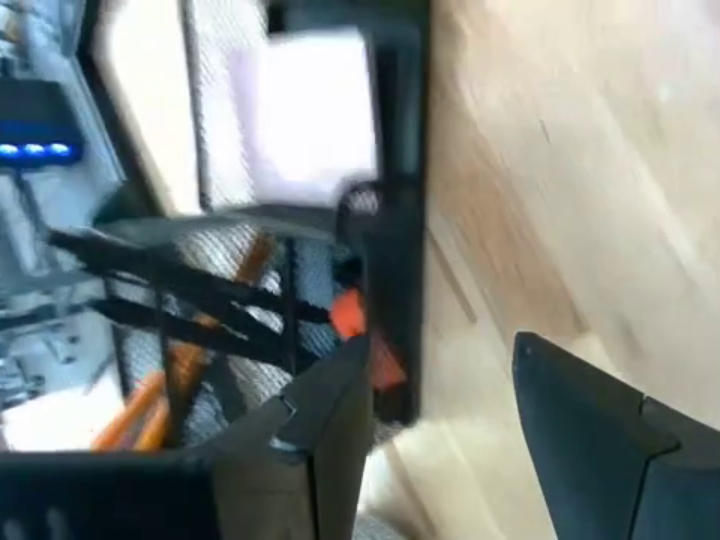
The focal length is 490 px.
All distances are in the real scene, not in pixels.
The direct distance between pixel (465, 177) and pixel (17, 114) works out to 353.8 cm.
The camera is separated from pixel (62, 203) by 329.3 cm.
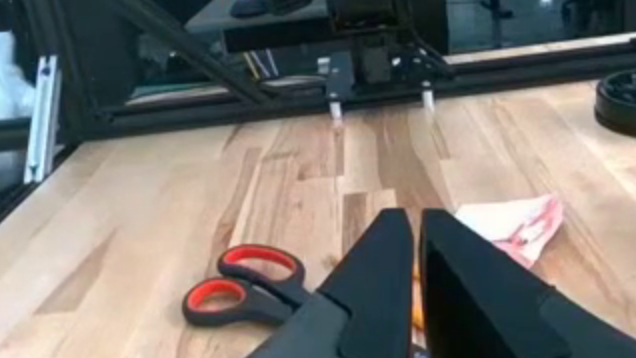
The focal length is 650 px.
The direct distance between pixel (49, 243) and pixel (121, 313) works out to 14.7 cm.
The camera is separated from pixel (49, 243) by 55.1 cm.
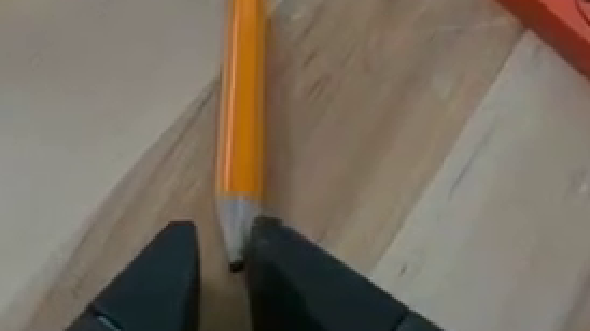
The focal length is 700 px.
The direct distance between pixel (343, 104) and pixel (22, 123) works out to 5.7 cm.
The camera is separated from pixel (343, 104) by 11.8 cm.
